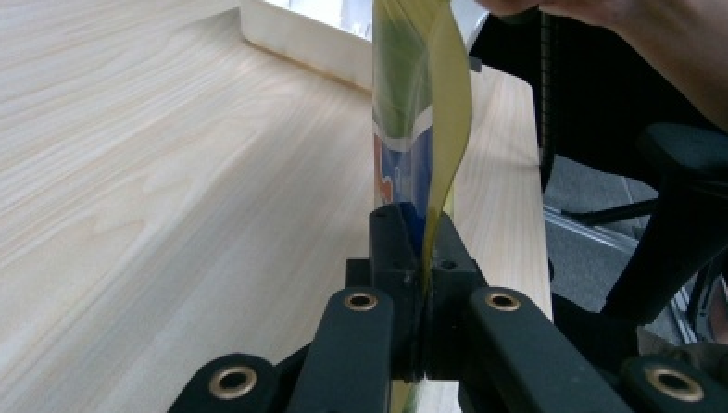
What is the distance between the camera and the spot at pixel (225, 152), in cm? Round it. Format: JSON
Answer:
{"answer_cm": 27}
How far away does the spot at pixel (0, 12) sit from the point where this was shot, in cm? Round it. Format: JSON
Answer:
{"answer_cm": 34}
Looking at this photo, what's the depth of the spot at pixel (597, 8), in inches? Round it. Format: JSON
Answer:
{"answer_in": 10}
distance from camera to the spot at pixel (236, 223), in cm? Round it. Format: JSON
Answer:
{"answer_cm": 23}
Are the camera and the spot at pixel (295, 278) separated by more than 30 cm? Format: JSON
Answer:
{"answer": false}
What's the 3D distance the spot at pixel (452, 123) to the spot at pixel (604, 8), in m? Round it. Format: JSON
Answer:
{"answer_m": 0.24}
